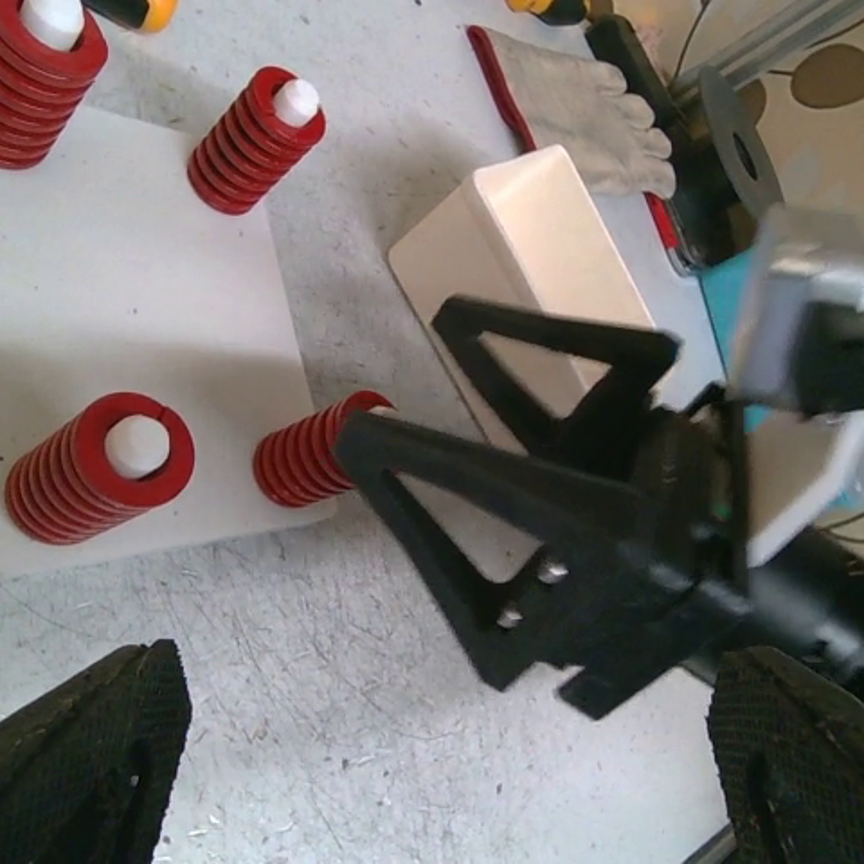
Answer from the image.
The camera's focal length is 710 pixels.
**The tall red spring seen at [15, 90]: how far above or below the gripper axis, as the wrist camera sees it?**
76 mm up

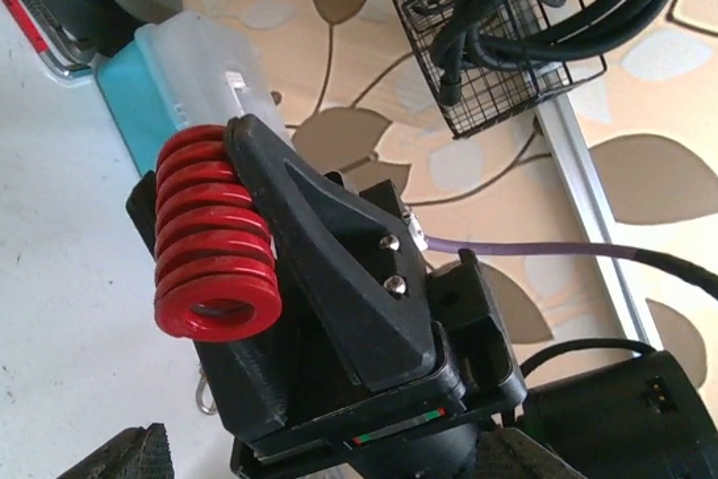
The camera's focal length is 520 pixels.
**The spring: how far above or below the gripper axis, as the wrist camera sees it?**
25 mm up

